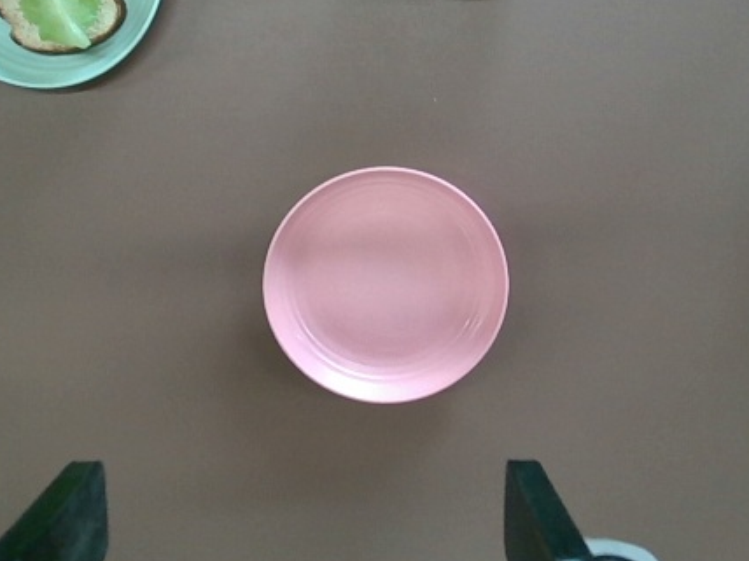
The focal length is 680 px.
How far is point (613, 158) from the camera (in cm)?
54.9
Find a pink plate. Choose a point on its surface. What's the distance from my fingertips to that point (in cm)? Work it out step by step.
Where the fingertips would meet: at (307, 476), depth ≈ 16.4 cm
Pink plate: at (385, 275), depth ≈ 56.8 cm
Forward = object depth - fingertip depth = 56.8 - 16.4 = 40.4 cm
Right of the fingertips ≈ 4.0 cm
Down from the fingertips ≈ -1.7 cm
Distance = √(forward² + right² + down²) = √(40.4² + 4.0² + (-1.7)²) = 40.6 cm
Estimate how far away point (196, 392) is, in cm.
59.2
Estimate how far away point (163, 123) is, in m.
0.553
